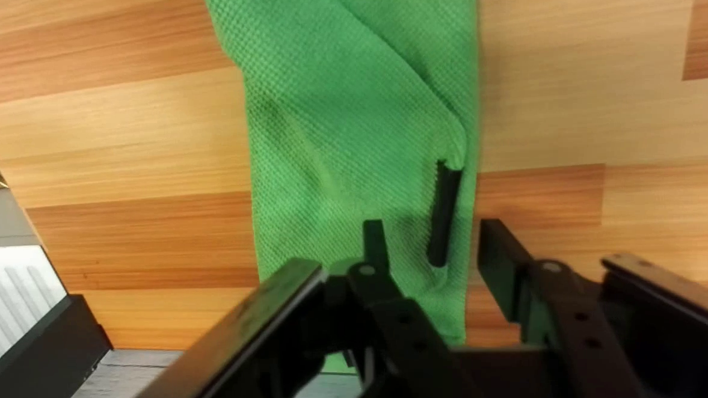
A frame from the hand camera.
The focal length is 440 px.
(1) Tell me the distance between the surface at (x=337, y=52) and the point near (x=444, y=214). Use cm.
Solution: 8.1
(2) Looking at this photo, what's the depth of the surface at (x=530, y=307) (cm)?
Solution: 12.3
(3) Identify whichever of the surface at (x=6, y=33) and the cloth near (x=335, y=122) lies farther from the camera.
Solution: surface at (x=6, y=33)
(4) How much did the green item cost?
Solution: The photo can't tell.
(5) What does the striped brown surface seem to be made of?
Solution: It seems to be made of wood.
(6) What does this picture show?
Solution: A dark gripper is held over a green cloth with a small black strip-like object on it, lying on a striped wooden surface.
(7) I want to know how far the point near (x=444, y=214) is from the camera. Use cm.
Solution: 19.1
